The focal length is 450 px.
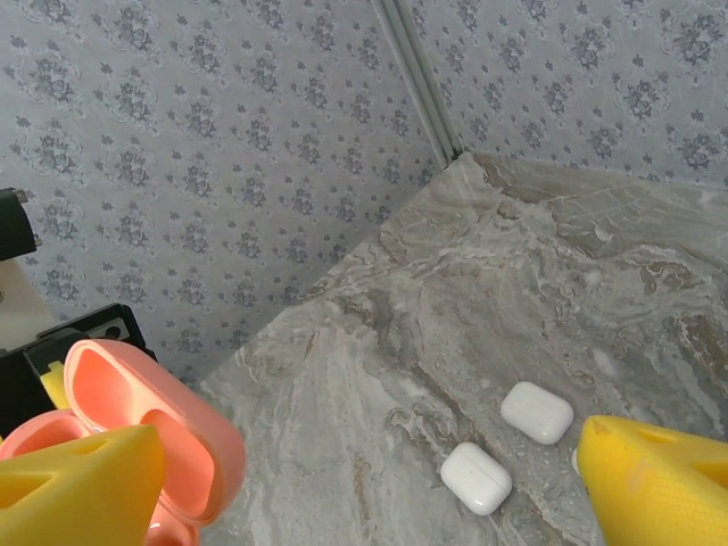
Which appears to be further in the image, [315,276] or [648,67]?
[315,276]

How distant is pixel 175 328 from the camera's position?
69.9 cm

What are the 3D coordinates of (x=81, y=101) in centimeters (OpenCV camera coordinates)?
(-35.2, -21.1, 54.4)

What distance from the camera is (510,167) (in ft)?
2.34

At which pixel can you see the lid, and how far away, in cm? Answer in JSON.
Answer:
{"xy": [216, 441], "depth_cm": 9.4}

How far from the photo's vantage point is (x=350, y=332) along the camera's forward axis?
1.992ft

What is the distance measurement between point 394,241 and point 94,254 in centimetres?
43.2

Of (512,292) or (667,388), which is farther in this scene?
(512,292)

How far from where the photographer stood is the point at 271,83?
2.159 ft

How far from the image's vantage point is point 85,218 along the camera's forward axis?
1.921 ft

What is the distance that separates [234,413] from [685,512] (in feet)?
1.96

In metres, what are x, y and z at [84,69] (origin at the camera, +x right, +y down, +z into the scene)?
(-0.343, -0.247, 0.536)

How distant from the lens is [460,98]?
75.6 centimetres

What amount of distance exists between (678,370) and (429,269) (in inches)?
12.53

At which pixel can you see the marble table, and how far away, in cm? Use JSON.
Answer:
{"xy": [546, 262], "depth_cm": 53.7}

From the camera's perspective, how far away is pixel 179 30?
57.4 cm

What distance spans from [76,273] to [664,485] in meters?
0.69

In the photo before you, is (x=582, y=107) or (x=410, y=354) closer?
(x=410, y=354)

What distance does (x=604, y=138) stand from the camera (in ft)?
1.93
